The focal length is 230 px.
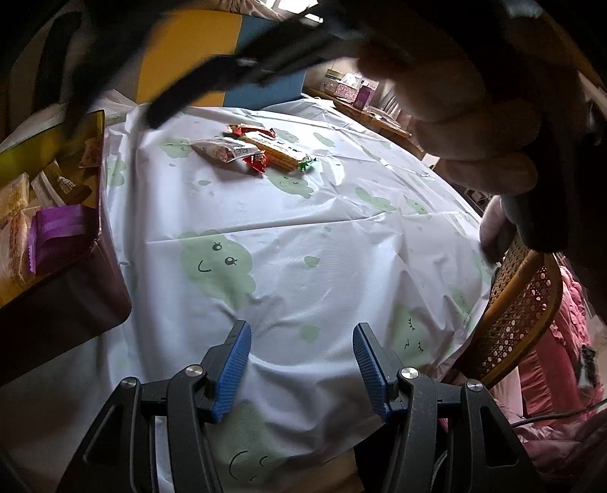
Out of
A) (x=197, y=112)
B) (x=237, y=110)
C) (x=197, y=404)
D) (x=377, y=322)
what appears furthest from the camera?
(x=237, y=110)

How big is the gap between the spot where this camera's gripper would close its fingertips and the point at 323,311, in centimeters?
2.5

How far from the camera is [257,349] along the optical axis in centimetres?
11.9

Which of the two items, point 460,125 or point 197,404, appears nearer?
point 460,125

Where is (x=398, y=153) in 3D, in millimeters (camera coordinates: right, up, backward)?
(298, 340, -616)

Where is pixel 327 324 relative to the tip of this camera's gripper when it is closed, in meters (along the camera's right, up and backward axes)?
(0.017, -0.003, -0.015)

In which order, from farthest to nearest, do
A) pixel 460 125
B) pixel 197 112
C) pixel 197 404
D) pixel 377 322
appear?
1. pixel 197 112
2. pixel 377 322
3. pixel 197 404
4. pixel 460 125

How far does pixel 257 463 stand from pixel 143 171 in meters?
0.252

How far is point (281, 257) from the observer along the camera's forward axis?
6.69 inches

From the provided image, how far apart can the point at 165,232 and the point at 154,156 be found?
0.119 metres

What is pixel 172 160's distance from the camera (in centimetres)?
20.5

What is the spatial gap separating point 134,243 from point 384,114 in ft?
4.689

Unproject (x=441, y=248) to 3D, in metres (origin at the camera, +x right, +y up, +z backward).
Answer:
(0.196, 0.022, -0.285)

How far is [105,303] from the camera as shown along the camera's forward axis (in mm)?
80

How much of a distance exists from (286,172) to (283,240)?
126 millimetres

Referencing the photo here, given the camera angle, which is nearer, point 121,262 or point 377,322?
point 121,262

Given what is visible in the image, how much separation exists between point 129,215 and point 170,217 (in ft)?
0.128

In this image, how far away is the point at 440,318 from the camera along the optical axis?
192 mm

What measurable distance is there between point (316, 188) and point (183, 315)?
208 millimetres

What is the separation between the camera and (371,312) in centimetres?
16.4

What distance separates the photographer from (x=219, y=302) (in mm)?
129

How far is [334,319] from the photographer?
0.150m

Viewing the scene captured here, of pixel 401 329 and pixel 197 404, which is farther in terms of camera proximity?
pixel 401 329

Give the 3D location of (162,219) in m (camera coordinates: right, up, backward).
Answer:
(-0.105, 0.034, -0.152)

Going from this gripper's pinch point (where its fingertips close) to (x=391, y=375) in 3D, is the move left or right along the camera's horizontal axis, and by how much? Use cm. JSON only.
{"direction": "right", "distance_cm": 3.4}

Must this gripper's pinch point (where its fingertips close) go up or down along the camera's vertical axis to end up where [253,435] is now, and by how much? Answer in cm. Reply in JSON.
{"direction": "down", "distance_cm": 5.0}

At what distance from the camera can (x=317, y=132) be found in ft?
1.507
